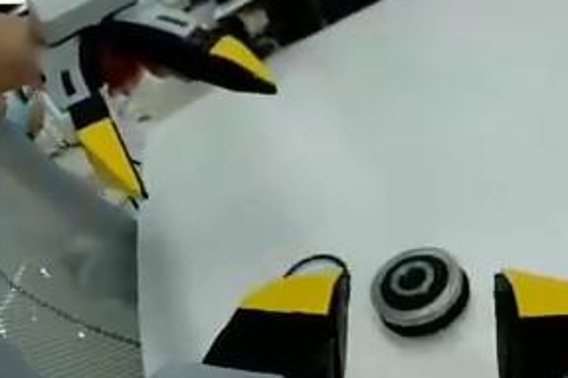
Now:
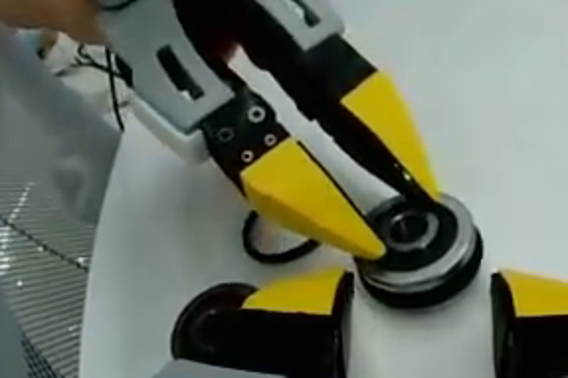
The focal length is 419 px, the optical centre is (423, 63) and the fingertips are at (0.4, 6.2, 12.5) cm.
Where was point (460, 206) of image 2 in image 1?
[450, 253]
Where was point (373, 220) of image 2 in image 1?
[384, 273]
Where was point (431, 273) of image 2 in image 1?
[431, 309]
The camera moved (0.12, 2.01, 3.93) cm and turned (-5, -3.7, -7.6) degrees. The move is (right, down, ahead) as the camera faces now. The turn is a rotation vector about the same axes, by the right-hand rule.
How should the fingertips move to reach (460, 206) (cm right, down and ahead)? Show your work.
Same point in image 1: (450, 253)
Lens distortion: too large to triangulate
Depth ≈ 13.5 cm
Right of the camera ≈ 1.2 cm
Down from the camera ≈ 4.8 cm
From the fingertips = (right, down, depth) − fingertips = (1.2, 4.8, 13.5) − (0.4, 6.2, 12.5) = (0.8, -1.4, 1.0) cm
Would the fingertips close on that exact spot? maybe
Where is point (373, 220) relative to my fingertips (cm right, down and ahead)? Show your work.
Same point in image 1: (384, 273)
Lens distortion: too large to triangulate
Depth ≈ 13.5 cm
Right of the camera ≈ -1.7 cm
Down from the camera ≈ 5.3 cm
From the fingertips = (right, down, depth) − fingertips = (-1.7, 5.3, 13.5) − (0.4, 6.2, 12.5) = (-2.1, -0.9, 1.0) cm
Would the fingertips close on that exact spot? maybe
